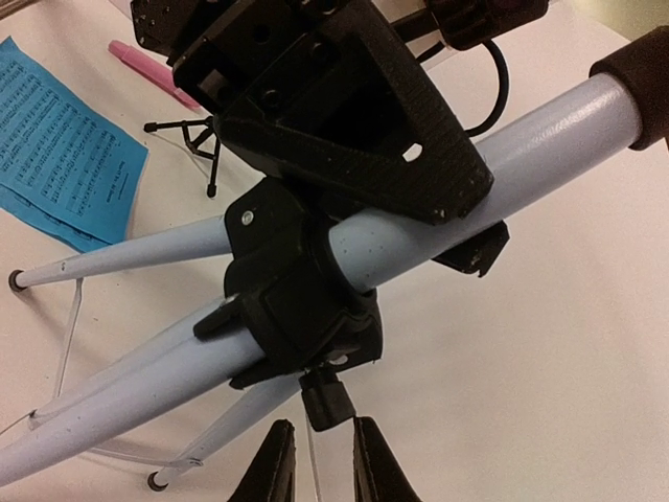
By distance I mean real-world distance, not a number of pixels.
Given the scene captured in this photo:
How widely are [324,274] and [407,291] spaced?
51.2 cm

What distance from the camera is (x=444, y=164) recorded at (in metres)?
0.070

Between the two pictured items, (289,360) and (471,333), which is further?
(471,333)

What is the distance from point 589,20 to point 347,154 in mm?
970

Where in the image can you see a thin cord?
[74,313]

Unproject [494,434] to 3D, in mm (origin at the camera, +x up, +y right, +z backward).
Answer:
(-235, 216, -388)

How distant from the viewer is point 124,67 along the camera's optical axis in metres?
0.536

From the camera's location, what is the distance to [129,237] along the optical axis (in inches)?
16.10

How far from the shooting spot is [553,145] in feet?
0.214

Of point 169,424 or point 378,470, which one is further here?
point 169,424

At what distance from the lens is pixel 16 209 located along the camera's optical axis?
275 mm

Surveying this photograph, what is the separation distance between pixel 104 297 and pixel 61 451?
0.314 metres

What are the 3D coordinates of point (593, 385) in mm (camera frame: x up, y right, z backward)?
(-166, 329, -340)

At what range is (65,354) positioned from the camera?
0.881ft

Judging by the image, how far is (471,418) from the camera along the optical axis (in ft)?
1.364

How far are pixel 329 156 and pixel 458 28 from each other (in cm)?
9.0

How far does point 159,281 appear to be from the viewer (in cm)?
42.2

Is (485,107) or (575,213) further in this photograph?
(485,107)
